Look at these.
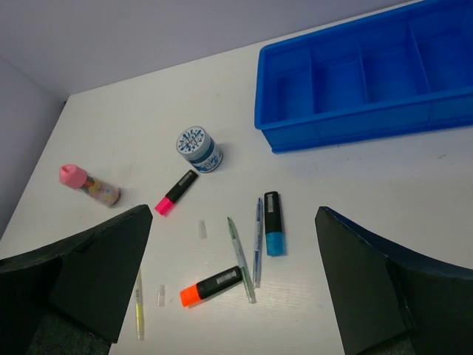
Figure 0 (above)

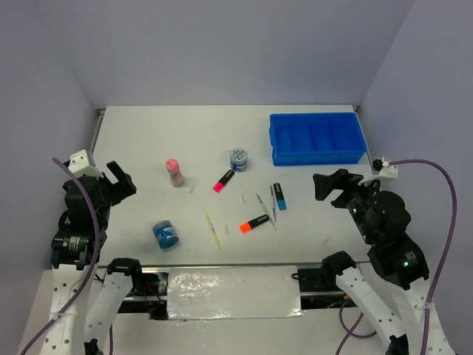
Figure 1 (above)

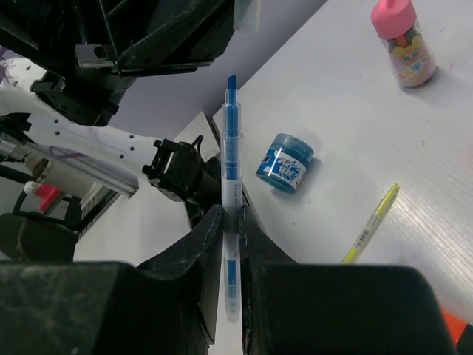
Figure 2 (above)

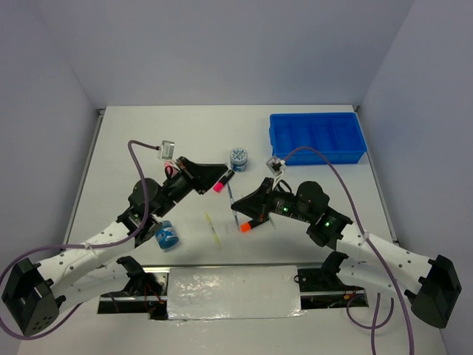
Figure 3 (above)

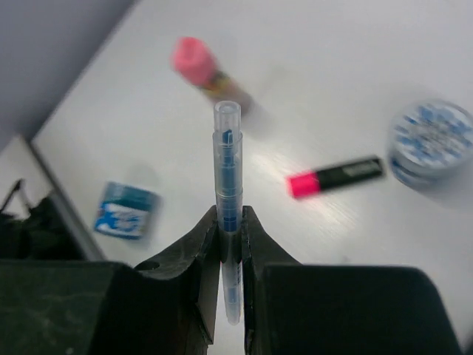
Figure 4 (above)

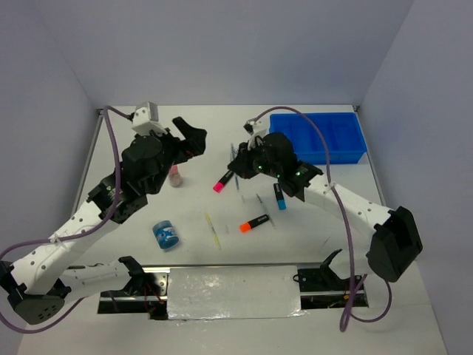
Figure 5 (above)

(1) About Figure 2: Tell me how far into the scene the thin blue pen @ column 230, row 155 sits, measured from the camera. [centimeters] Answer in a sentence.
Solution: The camera depth at the thin blue pen @ column 230, row 155 is 12.9 cm.
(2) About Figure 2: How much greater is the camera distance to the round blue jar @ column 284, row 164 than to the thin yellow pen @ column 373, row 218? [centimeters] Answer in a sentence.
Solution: The depth of the round blue jar @ column 284, row 164 exceeds that of the thin yellow pen @ column 373, row 218 by 6.7 cm.
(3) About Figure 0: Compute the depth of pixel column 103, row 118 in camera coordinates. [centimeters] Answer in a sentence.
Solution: In camera coordinates, pixel column 103, row 118 has a depth of 80.4 cm.
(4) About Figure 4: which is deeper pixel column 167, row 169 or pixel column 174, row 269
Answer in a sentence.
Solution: Of pixel column 167, row 169 and pixel column 174, row 269, the camera is farther from pixel column 167, row 169.
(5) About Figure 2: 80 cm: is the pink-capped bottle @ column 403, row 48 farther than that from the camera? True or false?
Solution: False
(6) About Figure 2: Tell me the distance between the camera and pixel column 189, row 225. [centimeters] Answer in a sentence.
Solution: The camera is separated from pixel column 189, row 225 by 57.5 cm.
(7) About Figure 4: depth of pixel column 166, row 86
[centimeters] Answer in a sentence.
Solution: The distance from the camera to pixel column 166, row 86 is 48.0 cm.
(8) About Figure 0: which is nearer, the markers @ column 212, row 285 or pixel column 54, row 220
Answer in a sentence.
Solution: Out of the markers @ column 212, row 285 and pixel column 54, row 220, closest to the camera is the markers @ column 212, row 285.
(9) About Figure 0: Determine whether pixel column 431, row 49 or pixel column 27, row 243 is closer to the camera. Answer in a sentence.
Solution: Between pixel column 27, row 243 and pixel column 431, row 49, the nearer to the camera turns out to be pixel column 431, row 49.
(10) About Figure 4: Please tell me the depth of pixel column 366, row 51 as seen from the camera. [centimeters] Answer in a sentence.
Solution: Pixel column 366, row 51 has a depth from the camera of 36.2 cm.
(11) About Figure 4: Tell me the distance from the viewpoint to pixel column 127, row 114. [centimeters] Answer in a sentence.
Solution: The camera sees pixel column 127, row 114 at a depth of 50.1 cm.
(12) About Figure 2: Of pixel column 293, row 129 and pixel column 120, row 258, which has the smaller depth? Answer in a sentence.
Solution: Of pixel column 293, row 129 and pixel column 120, row 258, the shallower in depth is pixel column 293, row 129.
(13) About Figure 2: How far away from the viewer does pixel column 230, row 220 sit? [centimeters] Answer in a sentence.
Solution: The camera sees pixel column 230, row 220 at a depth of 14.1 cm.
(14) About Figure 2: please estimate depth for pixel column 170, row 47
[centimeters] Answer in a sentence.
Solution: Relative to the camera, pixel column 170, row 47 sits at a depth of 13.6 cm.
